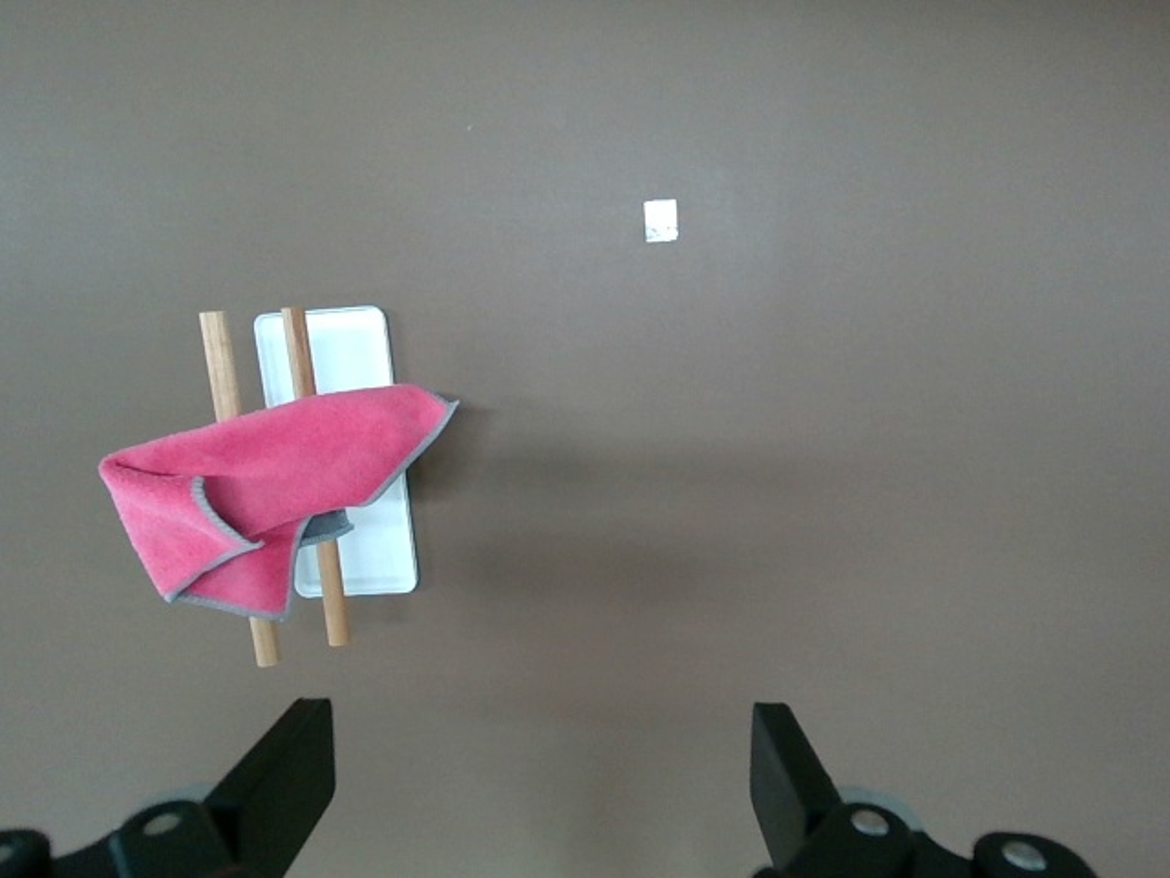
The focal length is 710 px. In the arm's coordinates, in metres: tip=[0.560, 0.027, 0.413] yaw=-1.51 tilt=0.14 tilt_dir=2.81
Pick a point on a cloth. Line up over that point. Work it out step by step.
Cloth: pixel (216, 503)
Going straight down, the gripper lands at: (605, 411)
Error right in the picture ≈ -0.238 m
Error up in the picture ≈ -0.030 m
Picture right, in the arm's axes = (cos(yaw), sin(yaw)) = (cos(-1.51), sin(-1.51)) = (0.061, -0.998)
Picture up, in the arm's axes = (-sin(yaw), cos(yaw)) = (0.998, 0.061)
Move = error right · picture right + error up · picture up = -0.238 · (0.061, -0.998) + (-0.030) · (0.998, 0.061) = (-0.044, 0.236) m
New position = tip + move = (0.560, 0.027) + (-0.044, 0.236) = (0.516, 0.263) m
Distance to move = √((-0.044)² + 0.236²) = 0.240 m
Lined up to begin with (within 0.02 m)? 0.240 ≥ 0.02, so no
